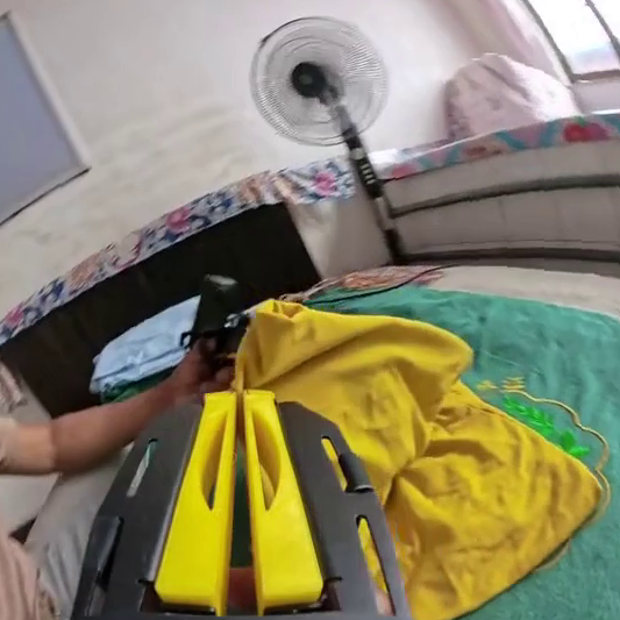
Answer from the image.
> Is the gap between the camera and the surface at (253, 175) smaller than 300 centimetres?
Yes.
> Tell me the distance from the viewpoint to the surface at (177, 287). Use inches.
Looks like 66.4 inches.
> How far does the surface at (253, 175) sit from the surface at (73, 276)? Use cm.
About 119.1 centimetres apart.
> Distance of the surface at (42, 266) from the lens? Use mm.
I'd say 1551 millimetres.
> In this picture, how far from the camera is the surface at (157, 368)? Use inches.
I'd say 39.4 inches.
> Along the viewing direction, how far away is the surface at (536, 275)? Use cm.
I'd estimate 95.4 centimetres.
